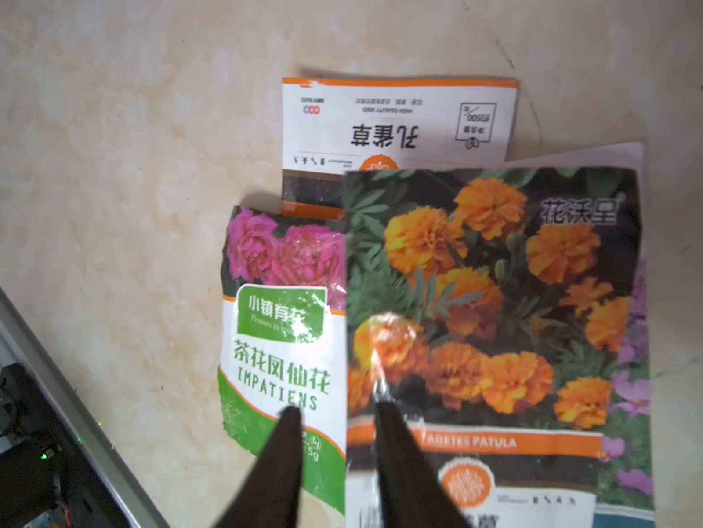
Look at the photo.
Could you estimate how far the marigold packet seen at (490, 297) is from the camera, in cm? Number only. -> 13.3
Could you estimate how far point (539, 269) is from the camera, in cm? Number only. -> 13.0
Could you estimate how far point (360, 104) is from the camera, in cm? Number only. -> 15.2
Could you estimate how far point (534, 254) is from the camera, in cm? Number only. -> 12.9
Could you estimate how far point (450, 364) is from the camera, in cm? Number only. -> 13.9
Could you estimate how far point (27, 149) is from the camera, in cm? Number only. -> 24.9
